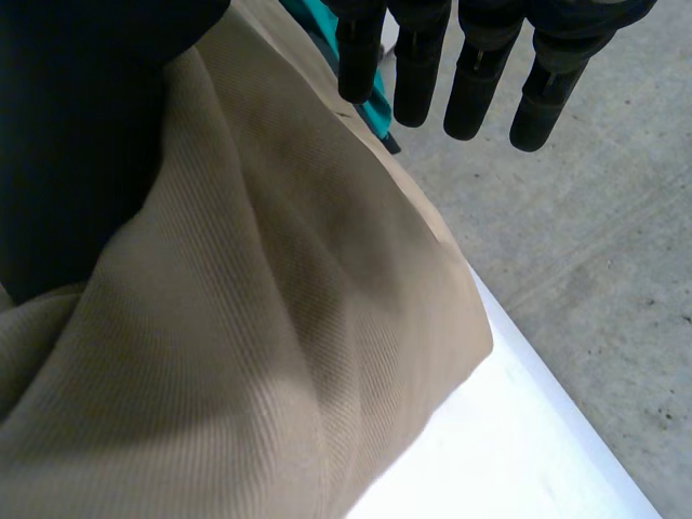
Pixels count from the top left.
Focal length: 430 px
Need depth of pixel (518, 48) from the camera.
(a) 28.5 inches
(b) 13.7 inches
a
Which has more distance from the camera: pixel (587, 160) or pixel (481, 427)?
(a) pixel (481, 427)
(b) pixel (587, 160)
b
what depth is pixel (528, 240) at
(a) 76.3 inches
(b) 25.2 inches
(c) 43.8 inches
b
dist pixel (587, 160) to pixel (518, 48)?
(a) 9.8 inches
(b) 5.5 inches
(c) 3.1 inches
a
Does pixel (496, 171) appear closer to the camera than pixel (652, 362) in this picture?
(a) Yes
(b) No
b
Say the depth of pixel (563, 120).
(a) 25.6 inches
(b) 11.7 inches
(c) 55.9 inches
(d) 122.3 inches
a
